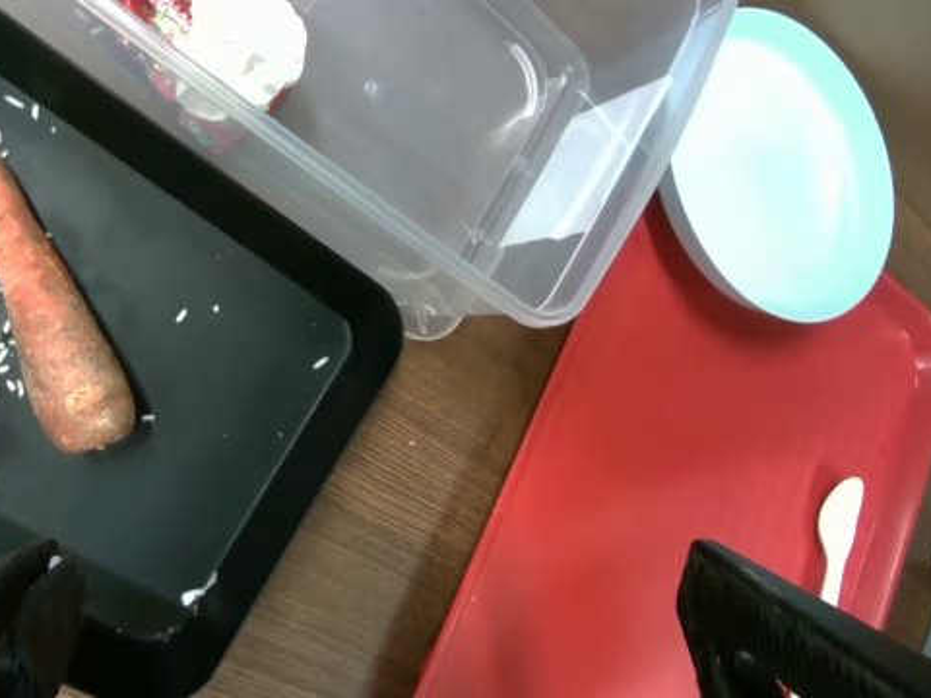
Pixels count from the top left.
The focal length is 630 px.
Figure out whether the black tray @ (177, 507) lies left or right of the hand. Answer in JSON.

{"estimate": "left"}

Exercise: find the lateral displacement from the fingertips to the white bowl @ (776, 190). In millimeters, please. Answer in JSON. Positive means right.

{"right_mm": 247}

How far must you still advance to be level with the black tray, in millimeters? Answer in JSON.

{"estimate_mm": 143}

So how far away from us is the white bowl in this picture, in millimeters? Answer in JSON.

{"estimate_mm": 387}

